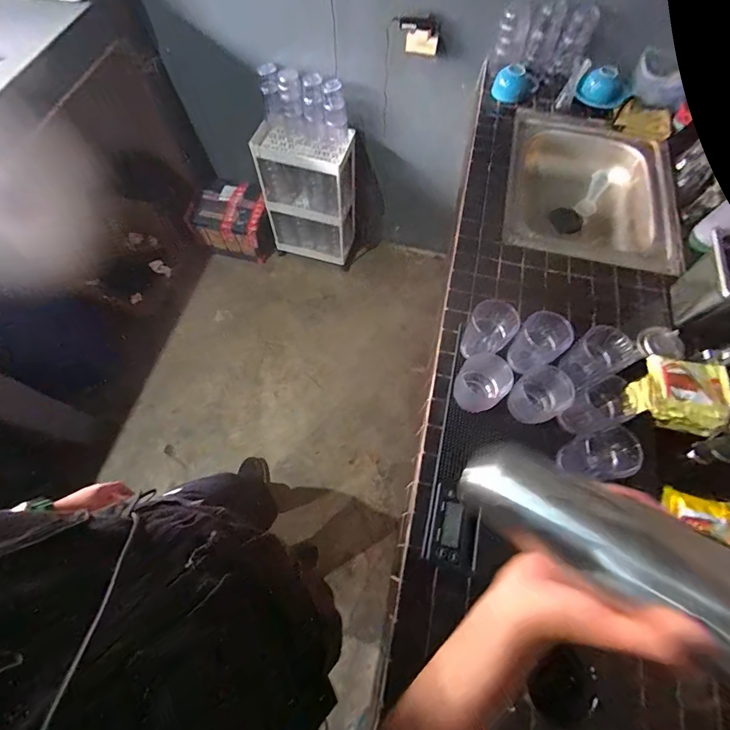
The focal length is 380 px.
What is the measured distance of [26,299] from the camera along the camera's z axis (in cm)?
110.8

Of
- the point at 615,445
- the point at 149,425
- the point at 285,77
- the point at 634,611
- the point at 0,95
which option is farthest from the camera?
the point at 149,425

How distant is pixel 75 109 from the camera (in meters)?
1.417

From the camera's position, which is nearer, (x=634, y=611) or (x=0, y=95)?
(x=634, y=611)

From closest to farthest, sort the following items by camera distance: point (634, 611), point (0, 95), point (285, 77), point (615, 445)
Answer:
point (634, 611)
point (615, 445)
point (0, 95)
point (285, 77)

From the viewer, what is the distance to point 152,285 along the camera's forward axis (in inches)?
73.81

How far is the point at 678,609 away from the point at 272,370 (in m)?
1.595

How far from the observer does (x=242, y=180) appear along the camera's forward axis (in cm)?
194.6

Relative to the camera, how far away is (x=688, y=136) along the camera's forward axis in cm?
101.5

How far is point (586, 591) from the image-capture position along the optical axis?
0.948 feet

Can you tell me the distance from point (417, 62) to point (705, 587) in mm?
1507

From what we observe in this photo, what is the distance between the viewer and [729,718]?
1.782 feet

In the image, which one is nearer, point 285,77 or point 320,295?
point 285,77

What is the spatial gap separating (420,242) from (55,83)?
151.4 centimetres

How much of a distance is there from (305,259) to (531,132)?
114.9 cm

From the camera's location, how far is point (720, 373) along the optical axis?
2.041 ft

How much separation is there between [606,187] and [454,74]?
629mm

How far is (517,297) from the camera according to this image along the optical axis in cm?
82.6

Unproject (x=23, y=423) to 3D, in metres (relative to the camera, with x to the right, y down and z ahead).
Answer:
(-1.076, 0.185, 1.197)

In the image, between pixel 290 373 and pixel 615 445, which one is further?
pixel 290 373

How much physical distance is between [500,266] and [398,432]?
0.872 m

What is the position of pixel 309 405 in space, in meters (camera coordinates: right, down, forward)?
(-0.239, 0.176, 1.630)

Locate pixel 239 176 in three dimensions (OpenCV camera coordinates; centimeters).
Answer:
(-63.9, -96.4, 194.0)
